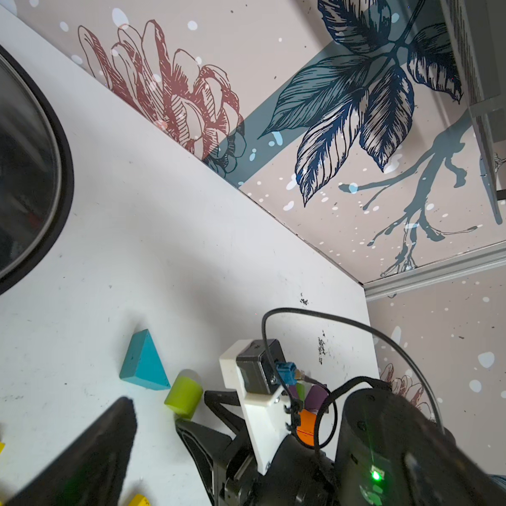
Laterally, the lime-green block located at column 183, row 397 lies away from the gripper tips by 7.9 centimeters left.
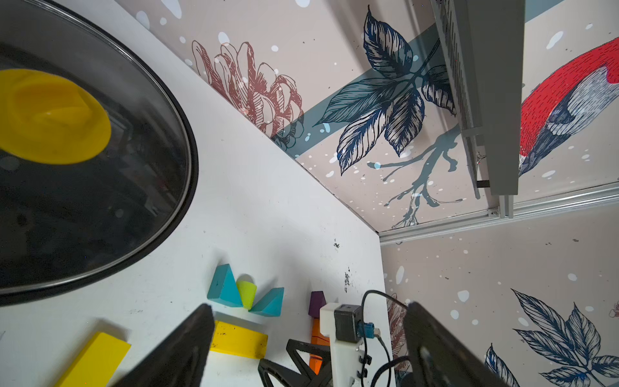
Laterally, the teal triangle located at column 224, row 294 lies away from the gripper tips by 10.6 centimeters left.
